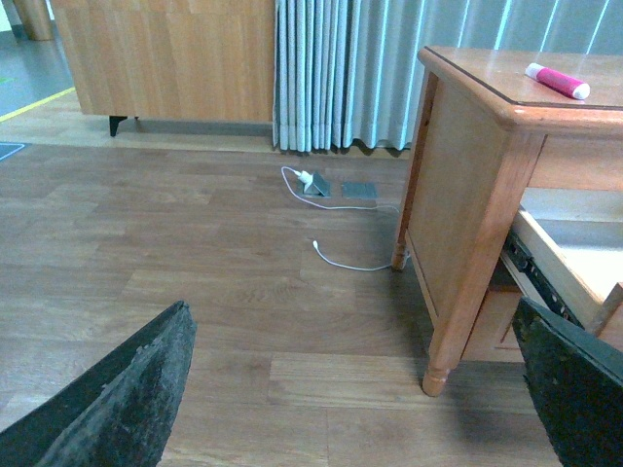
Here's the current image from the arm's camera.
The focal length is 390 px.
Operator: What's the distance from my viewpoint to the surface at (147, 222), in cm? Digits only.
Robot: 118.6
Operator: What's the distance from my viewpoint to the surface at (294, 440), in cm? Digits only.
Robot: 62.4
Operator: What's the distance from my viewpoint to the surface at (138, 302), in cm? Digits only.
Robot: 89.2
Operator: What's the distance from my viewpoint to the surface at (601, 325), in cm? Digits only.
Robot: 33.8
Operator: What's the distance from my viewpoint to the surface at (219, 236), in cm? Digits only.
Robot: 112.5
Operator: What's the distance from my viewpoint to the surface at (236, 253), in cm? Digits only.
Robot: 105.8
